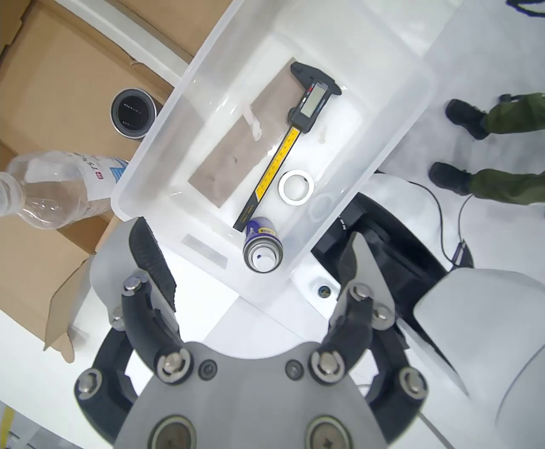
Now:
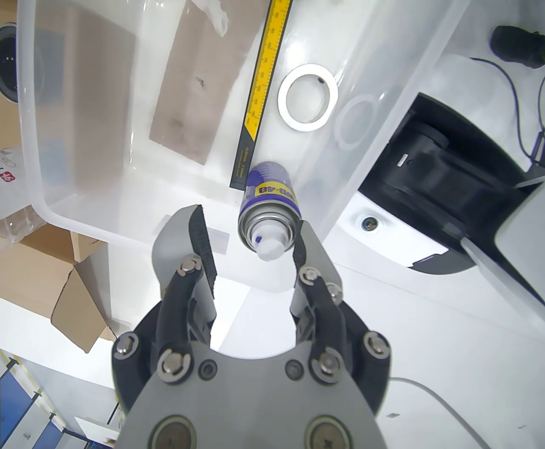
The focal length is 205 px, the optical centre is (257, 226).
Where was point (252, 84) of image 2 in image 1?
[266, 170]
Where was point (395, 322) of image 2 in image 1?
hidden
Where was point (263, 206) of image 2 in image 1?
[264, 239]
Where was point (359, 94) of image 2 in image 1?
[325, 192]
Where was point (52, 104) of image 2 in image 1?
[156, 147]
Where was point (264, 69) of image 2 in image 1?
[275, 165]
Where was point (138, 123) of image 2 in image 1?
[184, 170]
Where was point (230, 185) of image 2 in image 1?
[234, 226]
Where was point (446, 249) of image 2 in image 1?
hidden
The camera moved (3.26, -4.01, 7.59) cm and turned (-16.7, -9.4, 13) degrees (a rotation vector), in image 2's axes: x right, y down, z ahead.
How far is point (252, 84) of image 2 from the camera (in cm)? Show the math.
In image 1: (266, 170)
Lens distortion: small
Without the rotation = (266, 170) rotated by (16.7, 9.4, -13) degrees = (281, 92)
Parallax in x = 281 - 252 = 29 px
Pixels from centre = 281 - 257 = 24 px
Depth = (focal length × move right - pixels from centre × move ahead) / parallax = (205 × 3.26 - 24 × 7.59) / 29 = (668.3 - 182.16) / 29 = 486.14 / 29 = 16.8 cm
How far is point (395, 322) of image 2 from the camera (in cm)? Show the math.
In image 1: hidden, so can't triangulate
Depth ≈ 134.8 cm
